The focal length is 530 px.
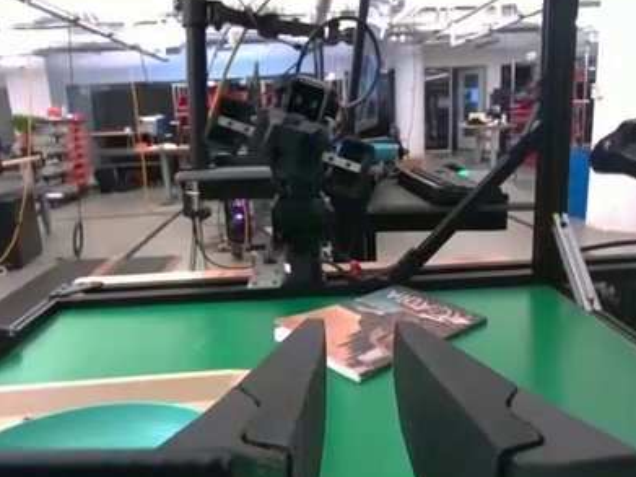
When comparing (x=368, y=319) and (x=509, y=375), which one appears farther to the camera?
(x=368, y=319)

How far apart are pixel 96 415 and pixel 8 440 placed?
0.229ft

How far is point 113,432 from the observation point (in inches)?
17.67

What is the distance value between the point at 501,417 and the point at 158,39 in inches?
237.76

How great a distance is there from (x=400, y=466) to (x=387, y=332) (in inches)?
9.97

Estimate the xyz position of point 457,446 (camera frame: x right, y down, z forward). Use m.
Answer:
(0.019, 0.028, 0.069)

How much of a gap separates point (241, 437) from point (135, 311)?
819 millimetres

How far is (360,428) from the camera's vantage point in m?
0.492

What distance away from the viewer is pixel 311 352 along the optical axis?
3.44 inches

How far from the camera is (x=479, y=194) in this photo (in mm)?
834

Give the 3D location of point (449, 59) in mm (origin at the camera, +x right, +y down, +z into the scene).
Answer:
(1347, -1830, 5427)

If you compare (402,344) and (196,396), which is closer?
(402,344)

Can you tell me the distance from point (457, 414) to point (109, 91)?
6153 mm

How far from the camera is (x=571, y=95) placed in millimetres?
786

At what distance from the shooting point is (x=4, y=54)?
5.295 metres

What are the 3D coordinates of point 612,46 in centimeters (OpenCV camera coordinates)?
(221.3, -144.3, 397.7)

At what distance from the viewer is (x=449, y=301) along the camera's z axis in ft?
2.561

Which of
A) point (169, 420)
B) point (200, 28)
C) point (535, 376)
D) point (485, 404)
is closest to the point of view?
point (485, 404)

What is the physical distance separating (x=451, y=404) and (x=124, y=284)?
0.934 meters

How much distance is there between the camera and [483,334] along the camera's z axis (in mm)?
679

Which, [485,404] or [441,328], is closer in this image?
[485,404]

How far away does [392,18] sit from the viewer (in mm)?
5287

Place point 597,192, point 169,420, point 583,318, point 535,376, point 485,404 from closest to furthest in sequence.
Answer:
point 485,404 → point 169,420 → point 535,376 → point 583,318 → point 597,192
